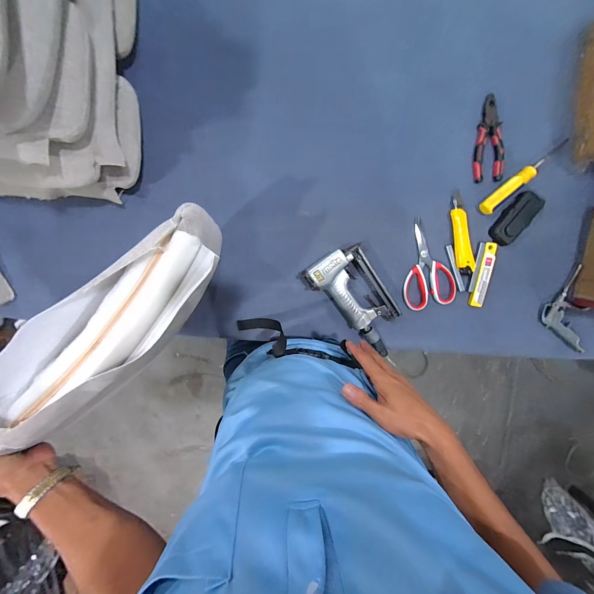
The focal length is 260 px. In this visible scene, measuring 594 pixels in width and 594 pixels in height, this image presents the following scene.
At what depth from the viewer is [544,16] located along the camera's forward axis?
475 millimetres

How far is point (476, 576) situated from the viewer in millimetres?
165

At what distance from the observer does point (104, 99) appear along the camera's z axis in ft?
1.355

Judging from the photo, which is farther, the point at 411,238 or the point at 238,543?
the point at 411,238

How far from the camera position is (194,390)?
139.6cm

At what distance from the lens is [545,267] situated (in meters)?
0.541

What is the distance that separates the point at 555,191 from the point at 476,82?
0.264 m

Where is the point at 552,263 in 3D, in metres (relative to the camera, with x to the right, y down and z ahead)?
(0.530, -0.069, 0.540)

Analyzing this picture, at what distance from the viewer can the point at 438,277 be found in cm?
54.8

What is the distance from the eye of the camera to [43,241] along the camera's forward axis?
55.0cm

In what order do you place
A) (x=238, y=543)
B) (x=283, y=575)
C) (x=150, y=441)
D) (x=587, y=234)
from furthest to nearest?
1. (x=150, y=441)
2. (x=587, y=234)
3. (x=238, y=543)
4. (x=283, y=575)

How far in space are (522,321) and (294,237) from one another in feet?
1.720

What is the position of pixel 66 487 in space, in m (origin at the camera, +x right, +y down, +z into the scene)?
(-0.314, 0.259, 0.355)

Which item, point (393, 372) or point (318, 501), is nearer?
point (318, 501)

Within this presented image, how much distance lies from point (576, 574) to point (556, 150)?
1.609m

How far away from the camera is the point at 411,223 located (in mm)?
538

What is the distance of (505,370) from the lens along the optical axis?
1.327 metres

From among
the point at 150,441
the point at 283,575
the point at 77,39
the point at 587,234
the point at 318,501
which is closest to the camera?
the point at 283,575

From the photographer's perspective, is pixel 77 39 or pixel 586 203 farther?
pixel 586 203

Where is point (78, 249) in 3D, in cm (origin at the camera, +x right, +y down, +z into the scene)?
(-48.0, -10.3, 57.2)

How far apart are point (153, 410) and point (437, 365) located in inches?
61.65

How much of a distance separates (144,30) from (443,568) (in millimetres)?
803

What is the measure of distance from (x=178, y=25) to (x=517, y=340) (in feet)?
3.052
